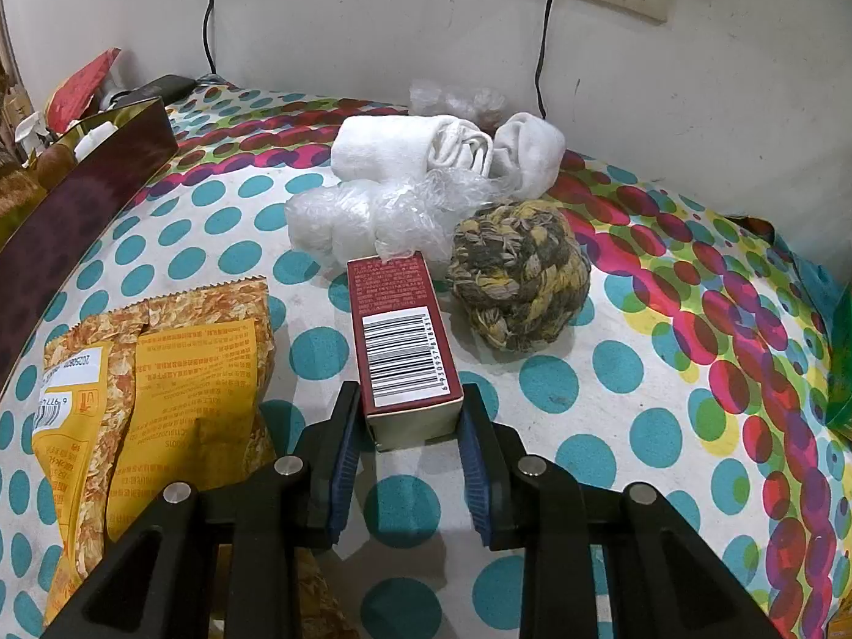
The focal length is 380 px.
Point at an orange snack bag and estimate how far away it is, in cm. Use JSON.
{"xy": [167, 391], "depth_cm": 9.5}
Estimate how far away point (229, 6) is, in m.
0.286
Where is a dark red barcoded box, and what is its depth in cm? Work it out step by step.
Position in the image: (403, 349)
Edges: (356, 357), (448, 342)
Span in the image = sqrt((448 - 356)**2 + (357 - 342)**2) = 93 px
Actual span ~ 2.8 cm
Depth = focal length * actual span / span in the image = 380 * 2.8 / 93 = 11.4 cm
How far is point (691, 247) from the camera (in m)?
0.181
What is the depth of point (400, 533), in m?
0.102
